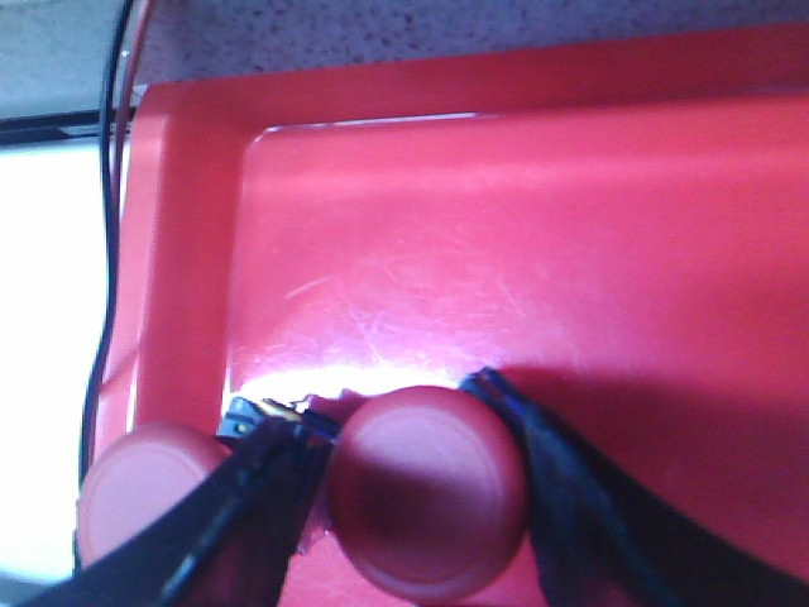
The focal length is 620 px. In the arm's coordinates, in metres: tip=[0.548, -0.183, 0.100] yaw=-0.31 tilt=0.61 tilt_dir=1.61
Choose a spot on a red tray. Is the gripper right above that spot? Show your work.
Red tray: at (577, 220)
Spot straight below the gripper: (416, 459)
Offset right in the picture ≈ 0.035 m
Offset up in the picture ≈ 0.066 m
Picture right, in the arm's axes = (cos(yaw), sin(yaw)) = (cos(-0.31), sin(-0.31)) = (0.952, -0.305)
Picture up, in the arm's axes = (-sin(yaw), cos(yaw)) = (0.305, 0.952)
Move = offset right × picture right + offset up × picture up = 0.035 × (0.952, -0.305) + 0.066 × (0.305, 0.952) = (0.053, 0.052) m
Target = tip + move = (0.548, -0.183) + (0.053, 0.052) = (0.601, -0.131) m
Distance to move = √(0.053² + 0.052²) = 0.074 m
Lined up (within 0.02 m)? 0.074 ≥ 0.02, so no
